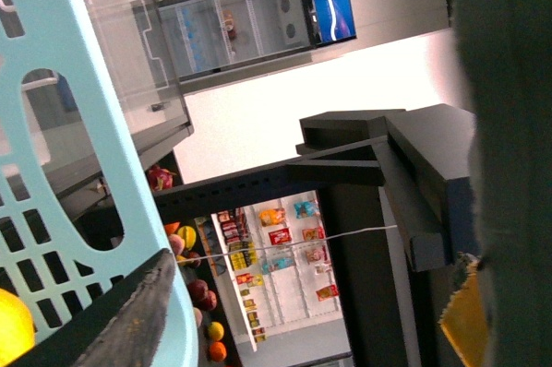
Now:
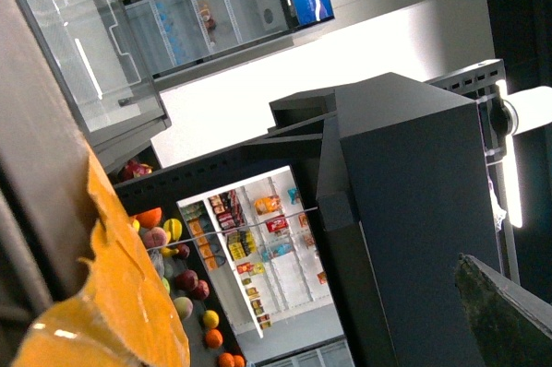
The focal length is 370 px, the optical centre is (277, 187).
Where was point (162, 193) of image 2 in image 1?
[199, 205]
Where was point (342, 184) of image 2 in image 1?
[433, 225]
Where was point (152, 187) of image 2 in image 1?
[191, 199]
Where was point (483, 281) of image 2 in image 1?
on the gripper
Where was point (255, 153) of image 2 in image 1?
[299, 173]
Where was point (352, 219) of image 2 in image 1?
[443, 261]
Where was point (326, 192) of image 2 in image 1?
[417, 231]
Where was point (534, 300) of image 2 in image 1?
on the gripper
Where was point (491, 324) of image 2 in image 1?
on the gripper
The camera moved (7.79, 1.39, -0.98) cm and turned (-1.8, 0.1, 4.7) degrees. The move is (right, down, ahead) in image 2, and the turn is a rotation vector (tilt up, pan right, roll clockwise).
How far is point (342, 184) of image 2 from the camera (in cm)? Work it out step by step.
Match in image 1: (433, 225)
Lens distortion: small
Corrected for the turn = (433, 225) rotated by (1.8, -0.1, -4.7) degrees = (434, 200)
Parallax in x = 434 - 342 = 92 px
Pixels from centre = 434 - 277 = 157 px
Depth = (focal length × move right - pixels from centre × move ahead) / parallax = (370 × 7.79 - 157 × (-0.98)) / 92 = (2882.3 - (-153.86)) / 92 = 3036.16 / 92 = 33.0 cm
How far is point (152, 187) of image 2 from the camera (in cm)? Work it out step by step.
Match in image 1: (191, 199)
Lens distortion: small
Corrected for the turn = (191, 199) rotated by (1.8, -0.1, -4.7) degrees = (191, 194)
Parallax in x = 191 - 152 = 39 px
Pixels from centre = 191 - 277 = -86 px
Depth = (focal length × move right - pixels from centre × move ahead) / parallax = (370 × 7.79 - (-86) × (-0.98)) / 39 = (2882.3 - 84.28) / 39 = 2798.02 / 39 = 71.7 cm
